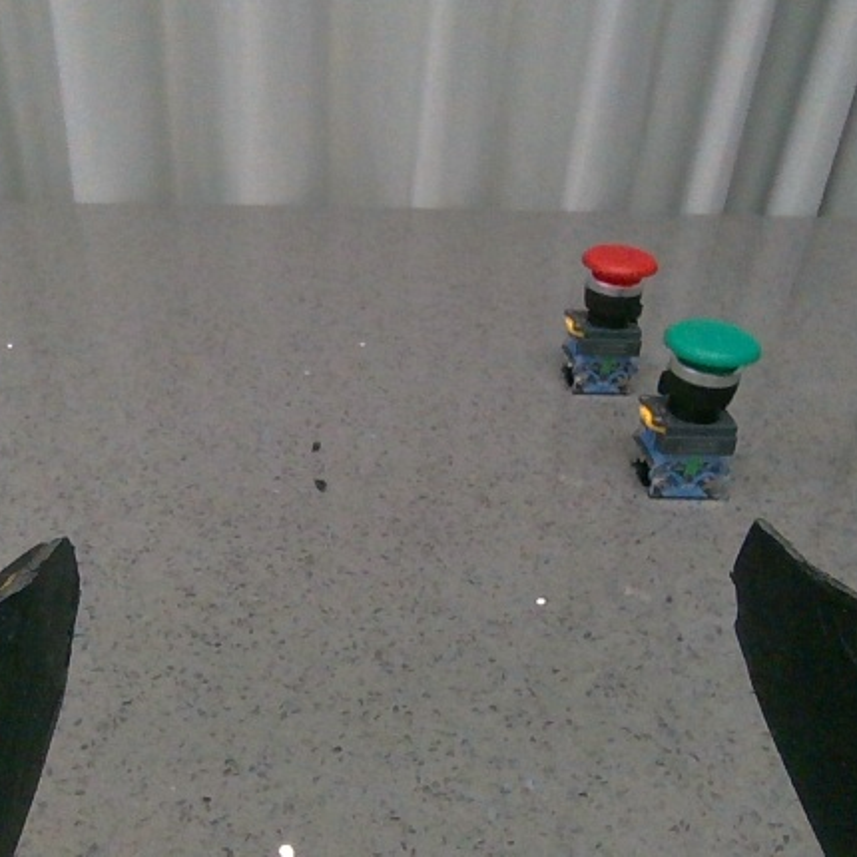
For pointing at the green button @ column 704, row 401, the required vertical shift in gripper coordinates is down.
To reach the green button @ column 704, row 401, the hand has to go right.
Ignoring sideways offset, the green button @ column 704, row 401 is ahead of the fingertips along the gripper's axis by 21 centimeters.
